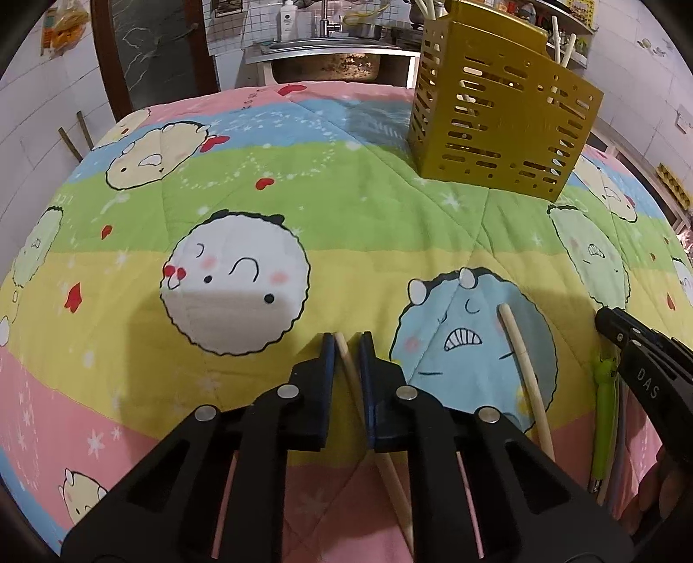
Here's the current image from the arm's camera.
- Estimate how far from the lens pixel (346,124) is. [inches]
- The distance between the lens and pixel (346,124) is 9in.
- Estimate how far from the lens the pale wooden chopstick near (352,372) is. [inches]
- The distance between the lens and the pale wooden chopstick near (352,372) is 4in.
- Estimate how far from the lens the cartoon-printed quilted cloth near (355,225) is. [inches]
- The distance between the lens and the cartoon-printed quilted cloth near (355,225) is 6in.
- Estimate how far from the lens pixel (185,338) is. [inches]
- The distance between the lens and pixel (185,338) is 5in.
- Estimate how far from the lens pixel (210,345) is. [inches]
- The distance between the lens and pixel (210,345) is 5in.
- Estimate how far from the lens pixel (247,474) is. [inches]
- The distance between the lens and pixel (247,474) is 2in.
